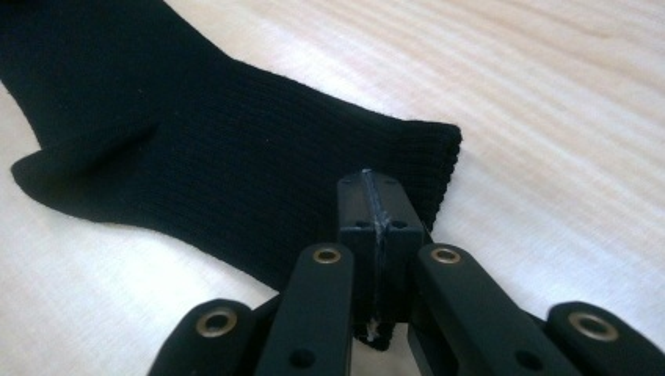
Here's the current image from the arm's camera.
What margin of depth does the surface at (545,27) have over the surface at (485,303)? Roughly 8.6 centimetres.
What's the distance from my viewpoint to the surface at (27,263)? Roughly 12.2 centimetres.
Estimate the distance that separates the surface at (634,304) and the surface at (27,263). Roughly 20.1 centimetres.
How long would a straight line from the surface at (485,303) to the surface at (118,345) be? Roughly 11.2 centimetres.
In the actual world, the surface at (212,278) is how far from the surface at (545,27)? Roughly 16.6 centimetres.
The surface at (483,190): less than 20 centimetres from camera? Yes.
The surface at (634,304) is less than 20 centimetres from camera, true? Yes.
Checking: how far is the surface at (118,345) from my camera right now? Roughly 10.9 centimetres.
